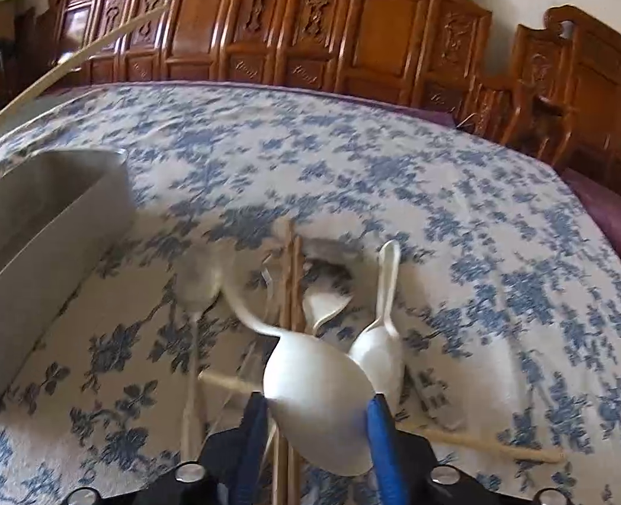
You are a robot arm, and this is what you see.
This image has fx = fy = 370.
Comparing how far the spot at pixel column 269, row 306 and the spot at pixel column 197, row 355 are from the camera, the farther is the spot at pixel column 269, row 306.
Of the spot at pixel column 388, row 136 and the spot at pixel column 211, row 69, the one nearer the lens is the spot at pixel column 388, row 136.
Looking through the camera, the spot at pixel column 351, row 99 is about 44.5 inches away.
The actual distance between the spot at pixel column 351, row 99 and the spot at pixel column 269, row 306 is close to 42.4 inches.
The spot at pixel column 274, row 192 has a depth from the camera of 12.8 inches.
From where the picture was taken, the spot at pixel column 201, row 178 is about 13.3 inches away.
